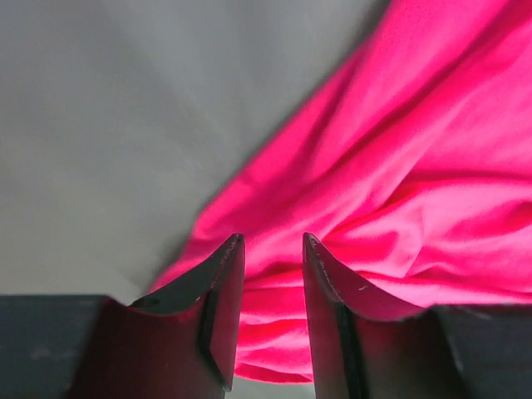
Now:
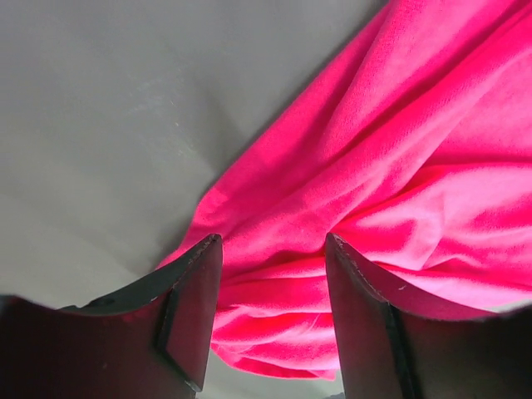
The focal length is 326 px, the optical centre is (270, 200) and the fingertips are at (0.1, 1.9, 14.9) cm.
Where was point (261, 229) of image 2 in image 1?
[256, 242]
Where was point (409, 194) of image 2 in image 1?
[389, 209]
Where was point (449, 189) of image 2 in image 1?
[426, 203]
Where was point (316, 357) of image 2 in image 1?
[308, 361]
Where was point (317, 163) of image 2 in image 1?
[306, 182]
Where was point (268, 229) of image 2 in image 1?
[263, 242]
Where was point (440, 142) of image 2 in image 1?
[415, 162]
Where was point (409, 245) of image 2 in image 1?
[392, 254]
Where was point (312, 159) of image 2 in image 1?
[301, 179]
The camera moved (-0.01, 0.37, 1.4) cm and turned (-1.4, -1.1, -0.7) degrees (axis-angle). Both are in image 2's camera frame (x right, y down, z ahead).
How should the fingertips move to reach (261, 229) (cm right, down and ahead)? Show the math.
Match in image 1: (256, 242)
Lens distortion: small
Corrected for the turn = (256, 242) rotated by (1.4, 1.1, 0.7) degrees = (262, 234)
Shift in y = 234 - 229 = 5 px, too small to triangulate
Depth ≈ 15.8 cm
Right of the camera = (x - centre x) × depth / focal length = (261 - 270) × 15.8 / 326 = -0.4 cm
Down from the camera = (y - centre y) × depth / focal length = (229 - 200) × 15.8 / 326 = 1.4 cm
From the fingertips = (right, down, depth) - fingertips = (-0.4, 1.4, 15.8) - (0.1, 1.9, 14.9) = (-0.5, -0.5, 0.9) cm
Is that point where the fingertips would close? maybe
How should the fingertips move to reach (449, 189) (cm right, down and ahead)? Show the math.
Match in image 1: (426, 203)
Lens distortion: small
Corrected for the turn = (426, 203) rotated by (1.4, 1.1, 0.7) degrees = (434, 197)
Shift in x = 434 - 449 = -15 px
Pixels from centre = 434 - 270 = 164 px
Depth = (focal length × move right - pixels from centre × move ahead) / shift = (326 × (-0.01) - 164 × 1.4) / (-15) = (-3.26 - 229.6) / (-15) = -232.86 / (-15) = 15.5 cm
Right of the camera = (x - centre x) × depth / focal length = (449 - 270) × 15.5 / 326 = 8.5 cm
Down from the camera = (y - centre y) × depth / focal length = (189 - 200) × 15.5 / 326 = -0.5 cm
From the fingertips = (right, down, depth) - fingertips = (8.5, -0.5, 15.5) - (0.1, 1.9, 14.9) = (8.4, -2.4, 0.6) cm
Is that point where the fingertips would close? no
